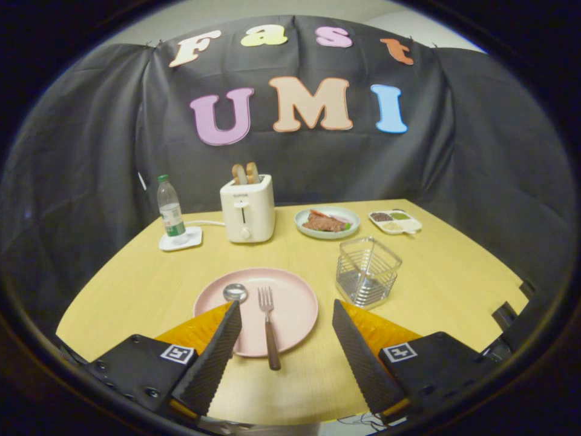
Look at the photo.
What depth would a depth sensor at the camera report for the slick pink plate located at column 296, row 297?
About 320 millimeters.
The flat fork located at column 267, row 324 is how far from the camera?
About 257 millimeters.
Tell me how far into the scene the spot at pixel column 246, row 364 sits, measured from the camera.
About 187 millimeters.
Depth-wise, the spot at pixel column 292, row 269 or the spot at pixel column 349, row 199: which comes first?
The spot at pixel column 292, row 269.
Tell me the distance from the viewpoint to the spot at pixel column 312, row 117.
About 749 millimeters.
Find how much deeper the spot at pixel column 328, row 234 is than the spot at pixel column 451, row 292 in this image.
About 240 millimeters.
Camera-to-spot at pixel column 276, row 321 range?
About 274 millimeters.
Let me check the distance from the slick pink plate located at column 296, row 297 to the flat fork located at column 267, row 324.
About 83 millimeters.
